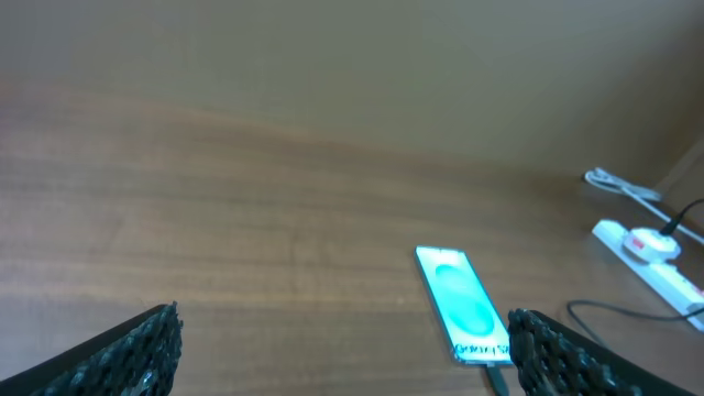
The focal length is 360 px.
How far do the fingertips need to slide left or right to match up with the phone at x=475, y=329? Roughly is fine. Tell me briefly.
12 cm right.
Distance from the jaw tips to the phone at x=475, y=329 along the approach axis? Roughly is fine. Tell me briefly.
Roughly 18 cm ahead of the tips.
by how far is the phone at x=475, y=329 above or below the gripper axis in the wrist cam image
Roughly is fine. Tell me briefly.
The phone at x=475, y=329 is 19 cm down.
